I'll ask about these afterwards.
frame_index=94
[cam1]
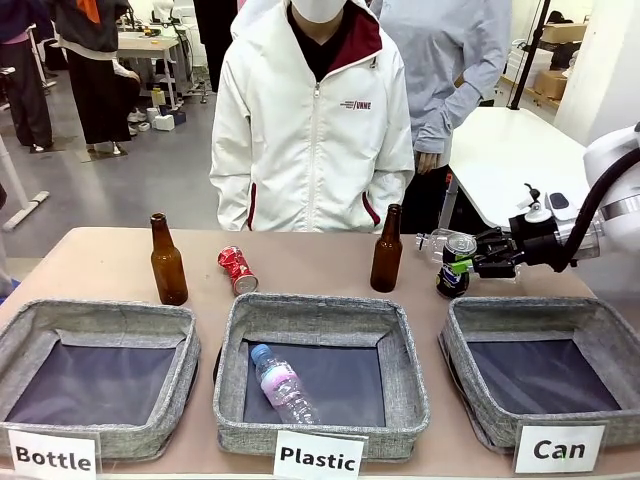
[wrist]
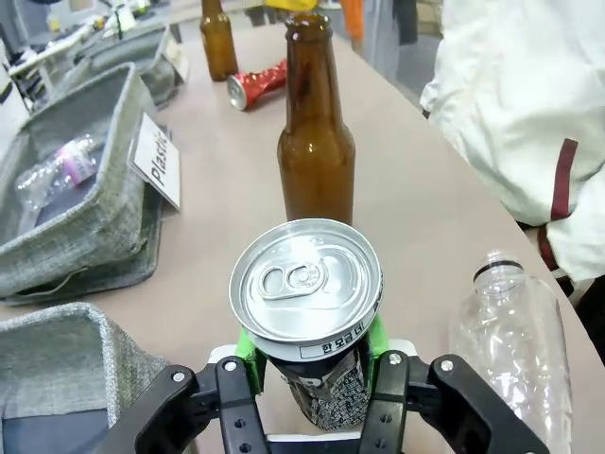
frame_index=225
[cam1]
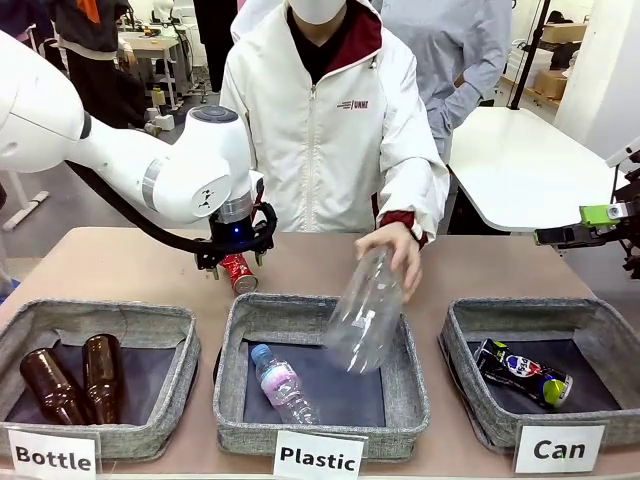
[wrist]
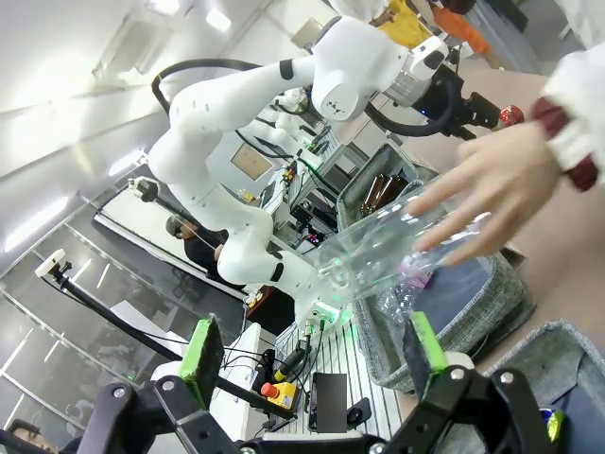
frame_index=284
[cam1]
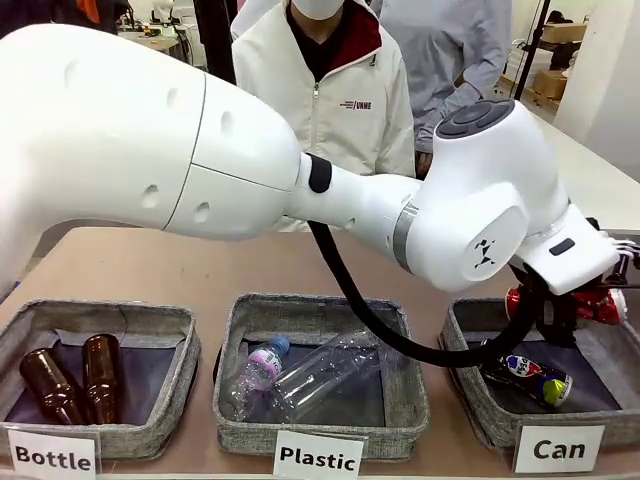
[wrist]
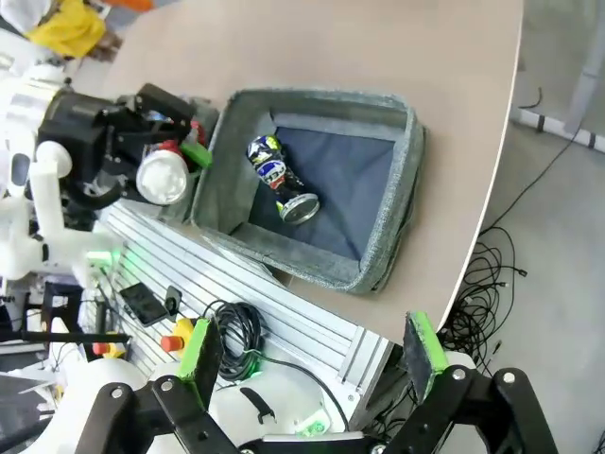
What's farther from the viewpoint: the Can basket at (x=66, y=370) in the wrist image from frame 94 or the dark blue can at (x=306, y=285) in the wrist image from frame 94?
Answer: Of the pair the Can basket at (x=66, y=370) in the wrist image from frame 94 and the dark blue can at (x=306, y=285) in the wrist image from frame 94, the one farther out is the Can basket.
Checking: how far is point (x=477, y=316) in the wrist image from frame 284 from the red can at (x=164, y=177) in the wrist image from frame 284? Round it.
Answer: Between point (x=477, y=316) in the wrist image from frame 284 and the red can at (x=164, y=177) in the wrist image from frame 284, the distance is 111 cm.
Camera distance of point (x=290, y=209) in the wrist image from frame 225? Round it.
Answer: The distance between the lens and point (x=290, y=209) in the wrist image from frame 225 is 236 cm.
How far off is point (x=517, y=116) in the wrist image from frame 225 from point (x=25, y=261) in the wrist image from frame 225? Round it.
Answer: The direct distance between point (x=25, y=261) in the wrist image from frame 225 and point (x=517, y=116) in the wrist image from frame 225 works out to 436 cm.
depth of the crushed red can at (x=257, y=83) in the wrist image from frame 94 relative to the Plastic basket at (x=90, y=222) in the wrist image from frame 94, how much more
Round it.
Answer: The front-to-back separation from the Plastic basket at (x=90, y=222) in the wrist image from frame 94 back to the crushed red can at (x=257, y=83) in the wrist image from frame 94 is 24 cm.
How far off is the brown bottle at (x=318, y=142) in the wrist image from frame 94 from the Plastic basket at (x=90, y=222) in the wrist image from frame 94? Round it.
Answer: The segment joining the Plastic basket at (x=90, y=222) in the wrist image from frame 94 and the brown bottle at (x=318, y=142) in the wrist image from frame 94 has a length of 18 cm.
